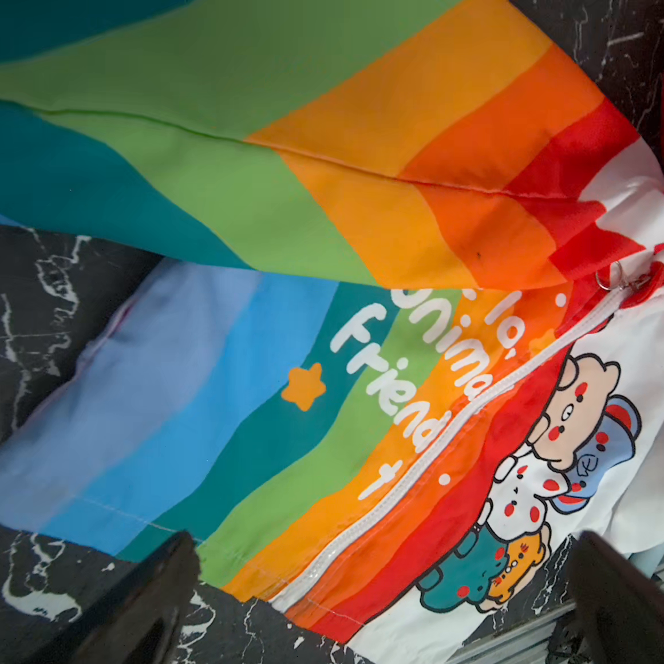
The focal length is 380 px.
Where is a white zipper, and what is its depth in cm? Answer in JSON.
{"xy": [293, 592], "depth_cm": 23.7}
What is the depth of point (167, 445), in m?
0.17
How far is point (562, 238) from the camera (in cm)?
18.6
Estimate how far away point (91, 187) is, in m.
0.12
